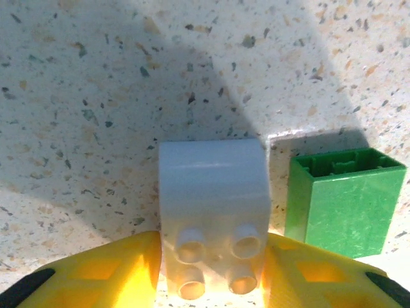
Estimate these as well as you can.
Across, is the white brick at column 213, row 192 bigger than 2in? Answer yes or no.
no
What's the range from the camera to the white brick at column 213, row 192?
about 2.7in
